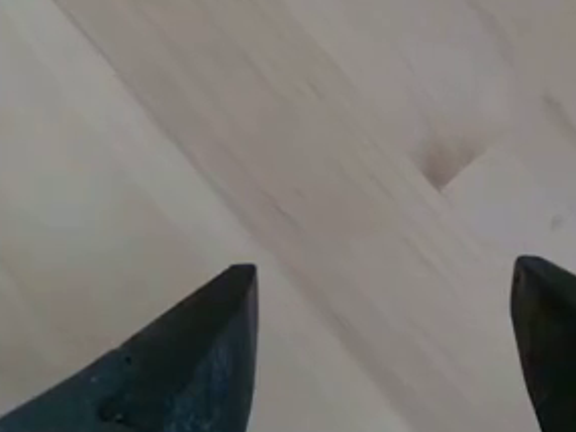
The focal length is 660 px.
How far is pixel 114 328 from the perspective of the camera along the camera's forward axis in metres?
0.15

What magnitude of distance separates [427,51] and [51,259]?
10.7cm

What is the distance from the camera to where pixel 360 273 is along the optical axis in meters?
0.16

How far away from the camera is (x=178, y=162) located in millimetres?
155

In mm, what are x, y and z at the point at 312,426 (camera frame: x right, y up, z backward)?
(6, -49, -155)

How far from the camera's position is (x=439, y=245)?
166 millimetres

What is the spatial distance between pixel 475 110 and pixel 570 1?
0.157ft

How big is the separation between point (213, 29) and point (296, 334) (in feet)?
0.25

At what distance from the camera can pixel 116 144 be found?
0.15 meters

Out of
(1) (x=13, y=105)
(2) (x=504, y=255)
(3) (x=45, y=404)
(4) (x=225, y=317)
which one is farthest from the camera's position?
(2) (x=504, y=255)

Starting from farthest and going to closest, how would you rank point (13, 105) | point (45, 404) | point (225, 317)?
1. point (13, 105)
2. point (225, 317)
3. point (45, 404)

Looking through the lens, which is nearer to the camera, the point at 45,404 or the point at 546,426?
the point at 45,404

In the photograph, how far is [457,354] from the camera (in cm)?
16.4

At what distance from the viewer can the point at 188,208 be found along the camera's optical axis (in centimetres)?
15.4

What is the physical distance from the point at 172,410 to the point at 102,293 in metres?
0.09

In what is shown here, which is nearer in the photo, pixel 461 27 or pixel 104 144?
pixel 104 144

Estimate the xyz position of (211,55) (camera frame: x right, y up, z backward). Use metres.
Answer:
(-0.019, 0.039, -0.159)

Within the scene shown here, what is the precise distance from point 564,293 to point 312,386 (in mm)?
82

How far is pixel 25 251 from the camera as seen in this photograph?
14.6 cm

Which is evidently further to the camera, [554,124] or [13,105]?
[554,124]

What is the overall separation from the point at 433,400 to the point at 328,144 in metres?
0.07

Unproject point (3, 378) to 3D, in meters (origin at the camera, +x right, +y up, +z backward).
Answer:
(-0.060, -0.034, -0.143)

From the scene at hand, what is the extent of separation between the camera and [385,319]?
16.1cm
